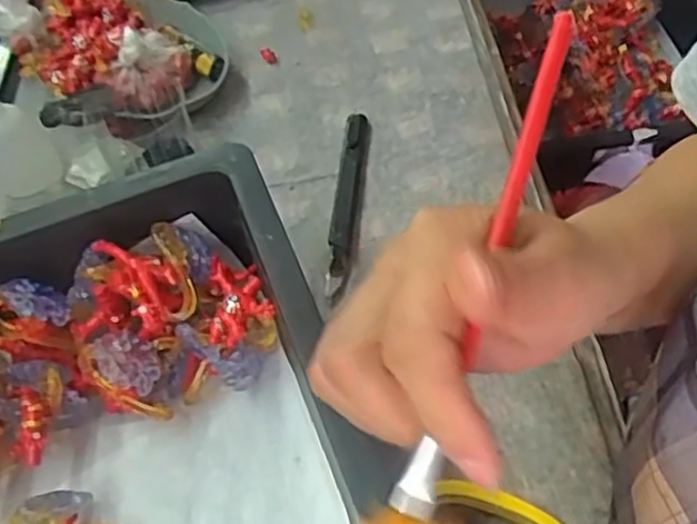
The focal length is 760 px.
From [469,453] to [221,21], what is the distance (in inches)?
20.69

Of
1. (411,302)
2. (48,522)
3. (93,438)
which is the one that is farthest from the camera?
(93,438)

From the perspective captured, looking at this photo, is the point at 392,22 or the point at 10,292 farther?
the point at 392,22

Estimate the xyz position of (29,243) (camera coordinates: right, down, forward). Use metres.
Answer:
(-0.170, -0.010, 0.412)

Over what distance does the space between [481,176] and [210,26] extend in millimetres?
270

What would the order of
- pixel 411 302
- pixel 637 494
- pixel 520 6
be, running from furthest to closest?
pixel 520 6
pixel 637 494
pixel 411 302

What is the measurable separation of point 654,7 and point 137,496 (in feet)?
2.764

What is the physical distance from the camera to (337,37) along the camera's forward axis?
1.986 feet

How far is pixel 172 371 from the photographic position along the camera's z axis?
16.60 inches

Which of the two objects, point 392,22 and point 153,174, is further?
point 392,22

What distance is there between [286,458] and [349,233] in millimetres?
153

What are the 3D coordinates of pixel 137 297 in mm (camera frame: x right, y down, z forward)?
(-113, 19, 410)

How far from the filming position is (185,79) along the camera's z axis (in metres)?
0.573

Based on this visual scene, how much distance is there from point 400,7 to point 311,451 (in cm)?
38.4

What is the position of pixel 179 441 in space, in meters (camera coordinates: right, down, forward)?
(-0.091, 0.097, 0.415)

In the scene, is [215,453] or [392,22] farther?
[392,22]

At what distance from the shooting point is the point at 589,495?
37.6 centimetres

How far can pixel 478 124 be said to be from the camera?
0.534 m

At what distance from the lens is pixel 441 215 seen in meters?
0.216

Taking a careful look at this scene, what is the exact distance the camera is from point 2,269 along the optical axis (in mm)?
421

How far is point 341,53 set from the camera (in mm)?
594

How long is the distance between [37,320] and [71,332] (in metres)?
0.019

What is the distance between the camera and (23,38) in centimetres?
60.9
